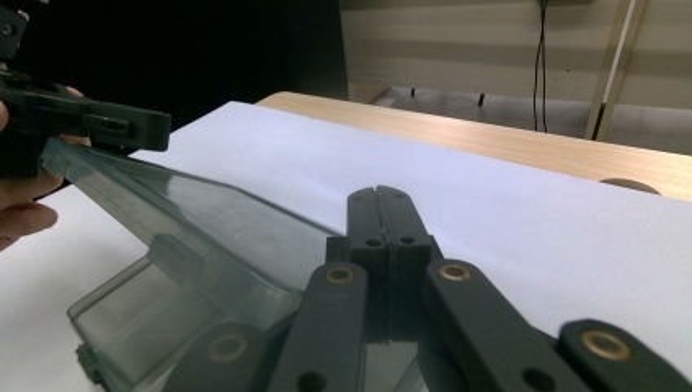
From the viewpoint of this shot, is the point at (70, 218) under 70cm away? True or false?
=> True.
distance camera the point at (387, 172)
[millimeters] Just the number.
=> 352
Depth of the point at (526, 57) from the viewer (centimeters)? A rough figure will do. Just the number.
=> 128
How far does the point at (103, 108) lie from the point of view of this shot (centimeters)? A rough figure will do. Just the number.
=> 20
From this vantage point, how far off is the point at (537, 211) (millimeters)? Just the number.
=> 274
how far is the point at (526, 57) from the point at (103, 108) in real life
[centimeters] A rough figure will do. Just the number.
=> 142
